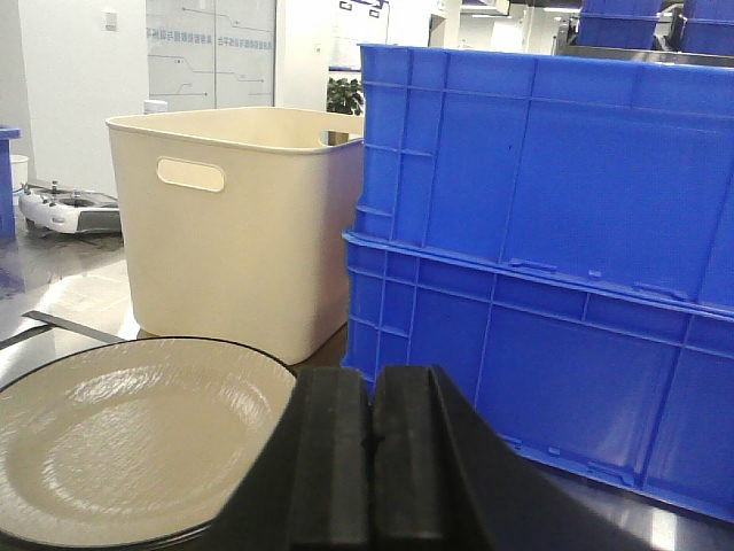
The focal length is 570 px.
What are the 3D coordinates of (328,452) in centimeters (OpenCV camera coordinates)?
(-0.6, 3.0, 8.7)

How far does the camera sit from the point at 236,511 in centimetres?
7.5

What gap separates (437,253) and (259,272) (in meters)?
0.183

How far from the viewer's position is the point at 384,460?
0.088m

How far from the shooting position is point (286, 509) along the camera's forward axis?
0.247 feet

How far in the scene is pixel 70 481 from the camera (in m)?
0.359

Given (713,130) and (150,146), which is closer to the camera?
(713,130)

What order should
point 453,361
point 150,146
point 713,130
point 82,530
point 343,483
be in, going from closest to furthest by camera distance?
point 343,483 < point 82,530 < point 713,130 < point 453,361 < point 150,146

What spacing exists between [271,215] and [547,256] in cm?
24.6

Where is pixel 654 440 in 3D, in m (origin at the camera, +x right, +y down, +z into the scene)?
(0.220, 0.142, 0.440)

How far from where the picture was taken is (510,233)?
44.5cm

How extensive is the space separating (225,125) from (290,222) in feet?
1.013

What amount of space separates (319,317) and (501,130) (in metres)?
0.281

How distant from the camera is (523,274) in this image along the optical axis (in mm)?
440

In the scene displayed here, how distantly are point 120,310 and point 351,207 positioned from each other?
0.325 meters

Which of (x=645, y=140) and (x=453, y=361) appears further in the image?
(x=453, y=361)

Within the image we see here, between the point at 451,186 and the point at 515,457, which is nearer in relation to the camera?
the point at 515,457

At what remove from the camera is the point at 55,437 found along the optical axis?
391 millimetres

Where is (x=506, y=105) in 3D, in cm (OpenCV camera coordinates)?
(10.2, -11.1, 42.0)

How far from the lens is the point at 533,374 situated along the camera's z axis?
18.36 inches

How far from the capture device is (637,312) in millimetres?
420

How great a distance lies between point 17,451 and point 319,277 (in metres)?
0.291

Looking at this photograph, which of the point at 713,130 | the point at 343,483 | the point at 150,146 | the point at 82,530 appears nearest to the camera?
the point at 343,483
